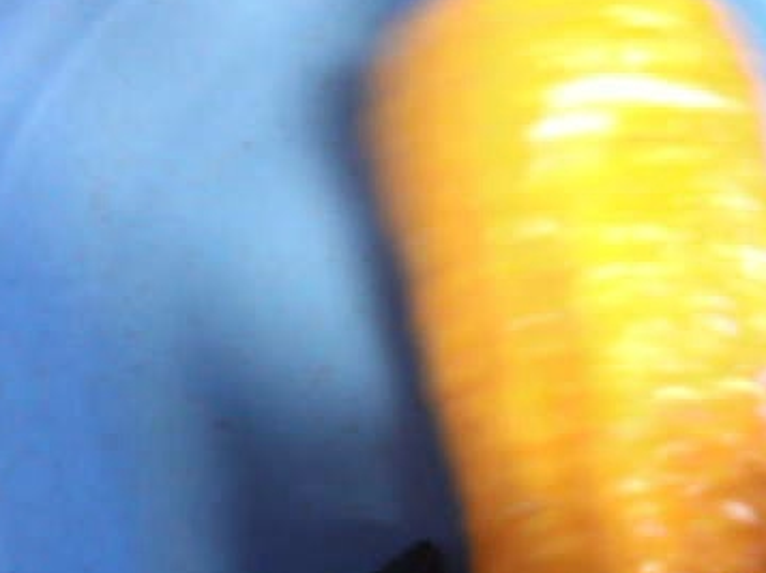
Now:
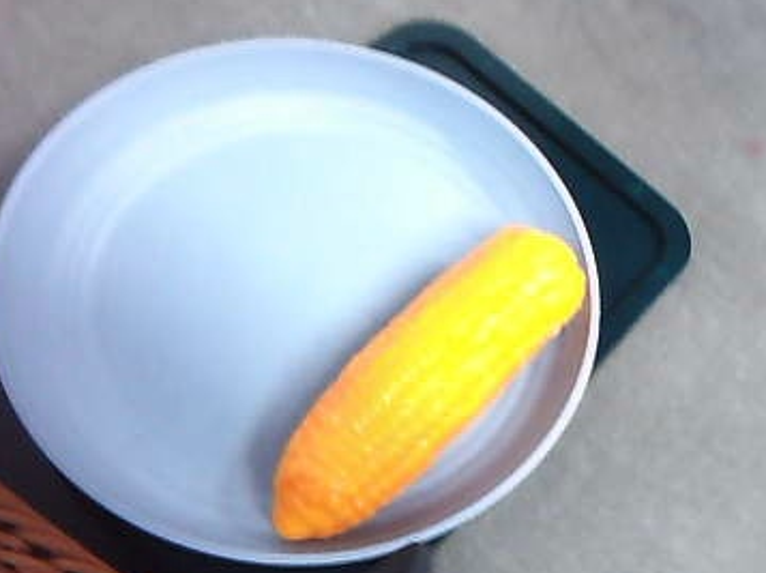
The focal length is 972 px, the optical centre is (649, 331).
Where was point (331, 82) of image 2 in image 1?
out of view
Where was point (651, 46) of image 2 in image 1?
out of view
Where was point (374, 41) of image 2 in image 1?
out of view
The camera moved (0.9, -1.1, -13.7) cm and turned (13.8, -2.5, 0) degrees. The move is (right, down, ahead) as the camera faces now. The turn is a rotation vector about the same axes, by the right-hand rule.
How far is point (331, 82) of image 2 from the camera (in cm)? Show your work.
Same point in image 1: out of view, so can't triangulate
Depth by eye ≈ 38.7 cm
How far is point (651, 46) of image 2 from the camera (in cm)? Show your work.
Same point in image 1: out of view, so can't triangulate
Depth by eye ≈ 47.6 cm
